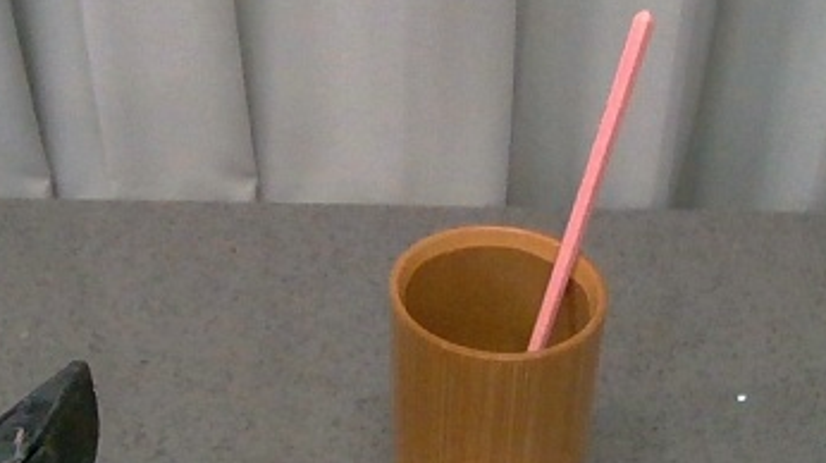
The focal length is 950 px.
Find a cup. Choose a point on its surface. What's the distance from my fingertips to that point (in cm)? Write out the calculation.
Where the fingertips would meet: at (464, 387), depth: about 10.0 cm
Cup: at (492, 414), depth: about 34.4 cm
Ahead = object depth - fingertip depth = 34.4 - 10.0 = 24.4 cm
Right of the fingertips: about 3.0 cm
Down from the fingertips: about 6.5 cm
Total distance = sqrt(ahead^2 + right^2 + down^2) = sqrt(24.4^2 + 3.0^2 + 6.5^2) = 25.4 cm
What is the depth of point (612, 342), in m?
0.53
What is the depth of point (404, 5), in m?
0.57
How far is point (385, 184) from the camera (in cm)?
64.6
